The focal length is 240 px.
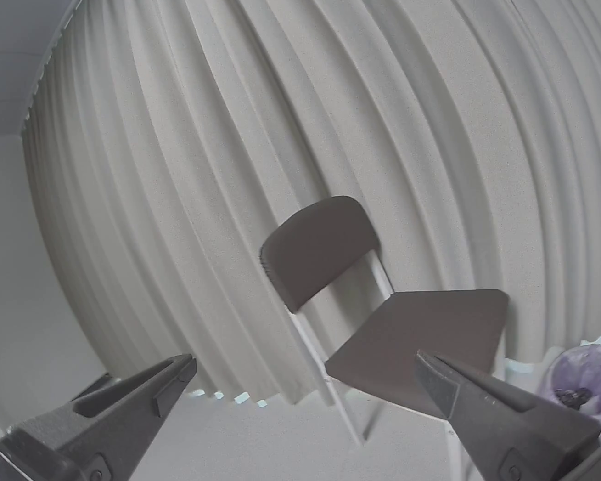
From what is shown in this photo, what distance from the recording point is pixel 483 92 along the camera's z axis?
0.46 meters

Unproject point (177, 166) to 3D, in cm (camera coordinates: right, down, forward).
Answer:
(-46.1, -27.8, 81.0)

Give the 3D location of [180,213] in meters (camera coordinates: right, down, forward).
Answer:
(-0.486, -0.108, 0.900)

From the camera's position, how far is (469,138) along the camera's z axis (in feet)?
1.80

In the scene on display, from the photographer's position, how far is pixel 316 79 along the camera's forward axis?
0.63 metres

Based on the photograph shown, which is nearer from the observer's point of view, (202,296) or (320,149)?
(320,149)

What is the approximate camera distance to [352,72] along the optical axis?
1.974 feet

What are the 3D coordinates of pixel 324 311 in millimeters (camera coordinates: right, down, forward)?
(85, 252, 829)

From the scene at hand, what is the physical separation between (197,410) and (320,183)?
56.69 inches

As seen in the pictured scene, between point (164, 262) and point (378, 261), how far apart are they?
910 mm

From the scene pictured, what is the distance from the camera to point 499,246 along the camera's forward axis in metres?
0.60

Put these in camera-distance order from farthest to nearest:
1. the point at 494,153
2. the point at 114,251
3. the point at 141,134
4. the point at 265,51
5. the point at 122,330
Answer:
the point at 122,330 > the point at 114,251 > the point at 141,134 > the point at 265,51 > the point at 494,153

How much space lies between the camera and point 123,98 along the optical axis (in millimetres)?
833

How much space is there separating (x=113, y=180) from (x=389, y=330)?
1.33 metres

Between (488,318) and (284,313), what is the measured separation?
625mm

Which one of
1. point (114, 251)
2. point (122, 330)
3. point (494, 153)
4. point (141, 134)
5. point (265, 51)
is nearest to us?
point (494, 153)

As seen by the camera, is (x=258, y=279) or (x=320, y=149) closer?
(x=320, y=149)

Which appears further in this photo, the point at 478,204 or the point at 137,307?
the point at 137,307

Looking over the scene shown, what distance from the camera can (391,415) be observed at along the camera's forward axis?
2.408 ft

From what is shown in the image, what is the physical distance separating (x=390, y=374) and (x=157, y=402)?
0.48m

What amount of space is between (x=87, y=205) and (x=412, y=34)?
172.0 cm

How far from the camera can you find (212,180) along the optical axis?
81.2 cm

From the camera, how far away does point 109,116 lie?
34.38 inches
